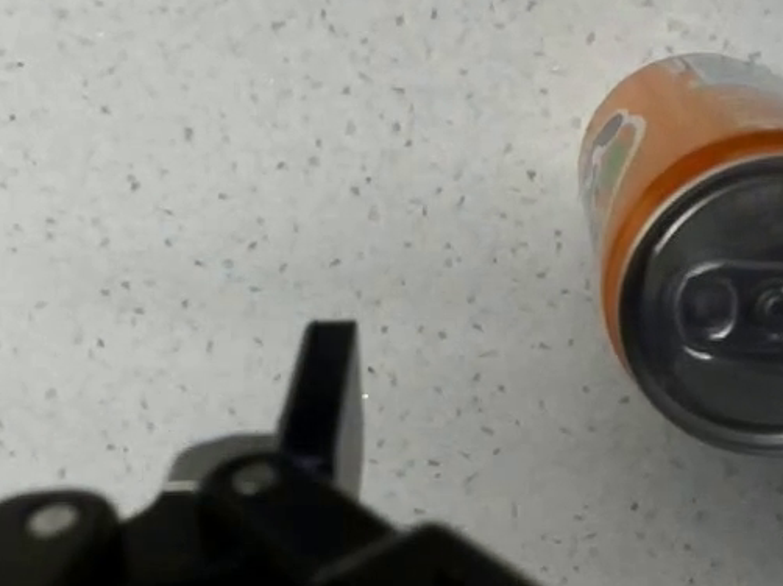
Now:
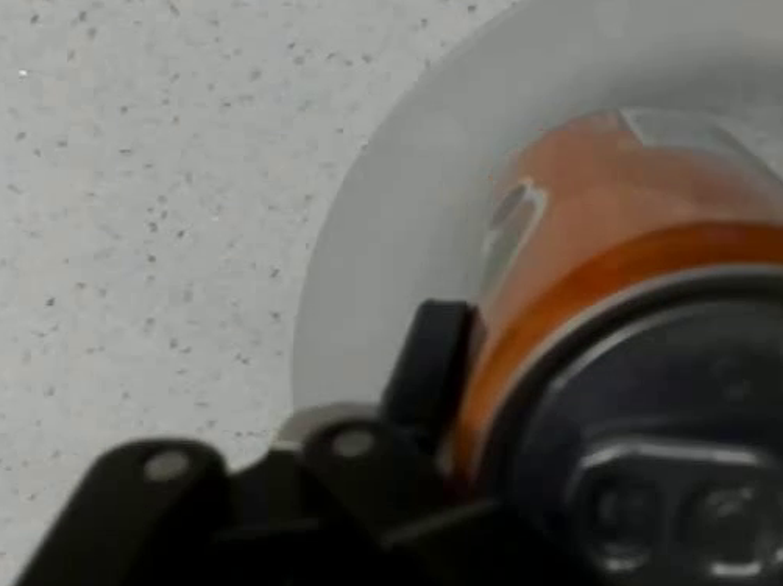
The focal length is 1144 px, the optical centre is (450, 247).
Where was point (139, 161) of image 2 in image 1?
out of view
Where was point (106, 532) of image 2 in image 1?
on the gripper
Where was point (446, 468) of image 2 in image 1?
on the gripper
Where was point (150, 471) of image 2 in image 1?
on the gripper
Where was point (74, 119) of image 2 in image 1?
out of view
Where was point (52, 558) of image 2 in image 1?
on the gripper
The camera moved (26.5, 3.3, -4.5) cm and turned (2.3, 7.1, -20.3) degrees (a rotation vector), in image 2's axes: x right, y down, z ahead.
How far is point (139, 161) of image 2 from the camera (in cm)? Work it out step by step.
In image 1: out of view, so can't triangulate
Depth by eye: about 33.6 cm
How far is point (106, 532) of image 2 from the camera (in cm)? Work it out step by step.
In image 1: it moves with the camera, so can't triangulate
Depth by eye: about 10.6 cm
